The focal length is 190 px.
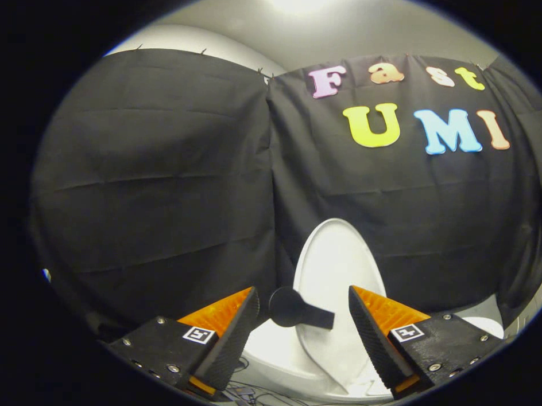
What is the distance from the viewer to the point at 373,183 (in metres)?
0.841

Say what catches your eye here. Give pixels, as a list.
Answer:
- white toilet lid (333,261)
- black handle (295,310)

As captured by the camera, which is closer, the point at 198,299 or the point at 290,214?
the point at 198,299

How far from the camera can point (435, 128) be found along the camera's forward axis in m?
0.628

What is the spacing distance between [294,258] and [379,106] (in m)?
1.144

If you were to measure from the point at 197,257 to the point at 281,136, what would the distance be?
899 mm

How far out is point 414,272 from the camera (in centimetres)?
69.5

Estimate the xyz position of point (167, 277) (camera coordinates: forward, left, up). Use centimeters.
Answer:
(59.0, 41.4, -31.3)

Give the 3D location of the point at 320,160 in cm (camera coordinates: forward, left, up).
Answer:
(100.0, -26.6, 27.3)

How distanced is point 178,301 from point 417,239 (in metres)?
1.134

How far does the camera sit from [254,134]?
1.028 m

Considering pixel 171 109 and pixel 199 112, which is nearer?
pixel 171 109

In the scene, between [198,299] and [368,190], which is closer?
[198,299]

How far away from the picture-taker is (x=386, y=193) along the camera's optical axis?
802mm

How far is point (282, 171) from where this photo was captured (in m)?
1.087

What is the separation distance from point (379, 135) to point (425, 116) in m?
0.327

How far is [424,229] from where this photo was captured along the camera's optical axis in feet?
2.234

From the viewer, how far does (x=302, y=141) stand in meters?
1.034
